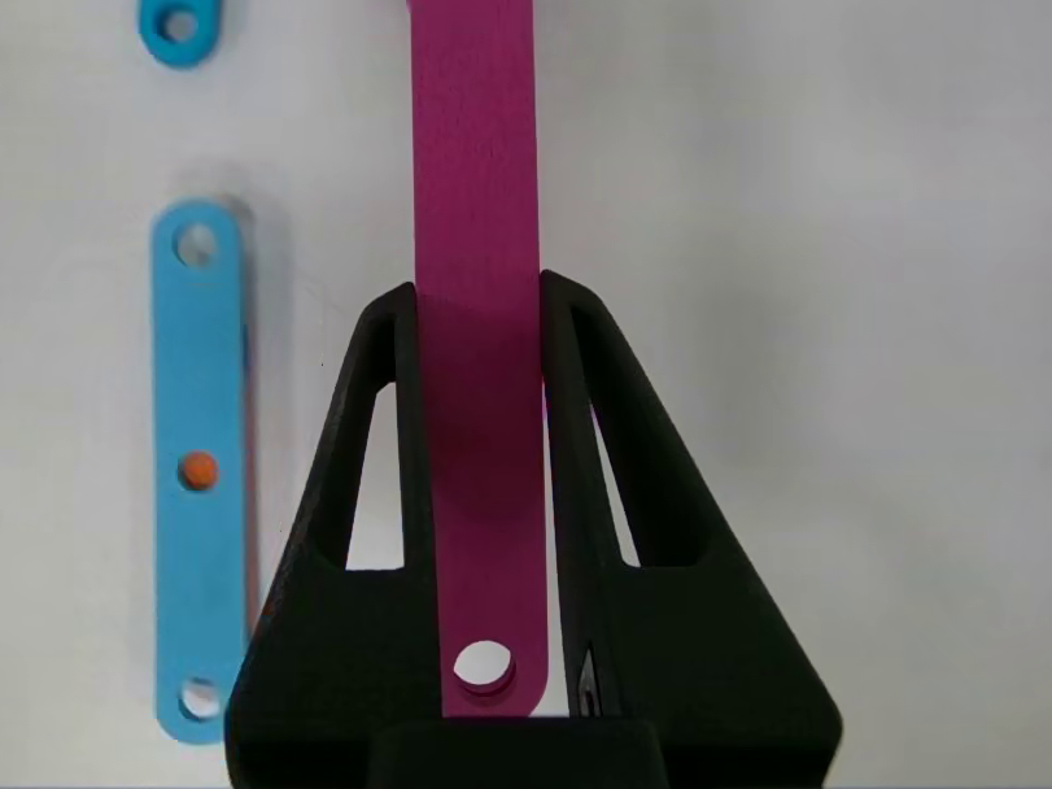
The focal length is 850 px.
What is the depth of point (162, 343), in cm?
18.6
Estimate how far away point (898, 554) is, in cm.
18.8
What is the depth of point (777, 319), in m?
0.191
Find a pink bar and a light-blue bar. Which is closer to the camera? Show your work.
Pink bar: pixel (475, 127), depth ~ 13.5 cm
Light-blue bar: pixel (199, 471), depth ~ 18.9 cm
Compare the depths: 13.5 < 18.9
Closer: pink bar
